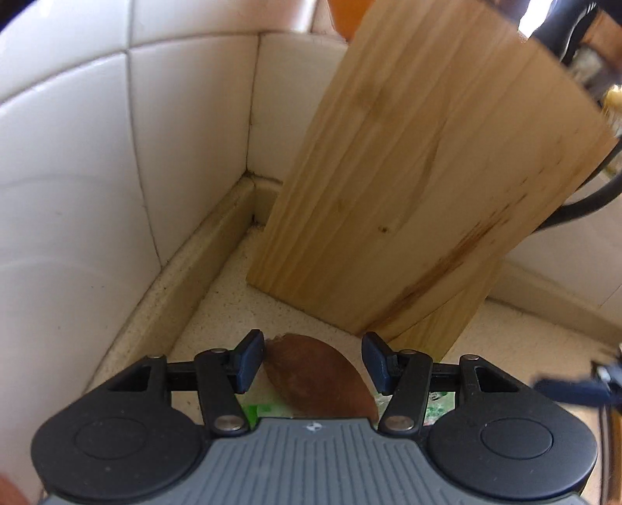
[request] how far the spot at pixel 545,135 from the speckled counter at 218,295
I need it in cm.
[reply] 21.5
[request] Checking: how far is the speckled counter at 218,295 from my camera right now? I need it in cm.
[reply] 20.5
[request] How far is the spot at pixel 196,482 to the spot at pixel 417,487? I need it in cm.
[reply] 4.0
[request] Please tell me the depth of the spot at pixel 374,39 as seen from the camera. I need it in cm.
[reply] 8.1
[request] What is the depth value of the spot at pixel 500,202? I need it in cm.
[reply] 10.2
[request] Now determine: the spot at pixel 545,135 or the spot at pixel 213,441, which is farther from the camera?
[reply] spot at pixel 545,135
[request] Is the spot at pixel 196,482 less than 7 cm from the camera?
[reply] Yes
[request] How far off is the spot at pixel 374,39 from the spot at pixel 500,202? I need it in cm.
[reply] 8.2
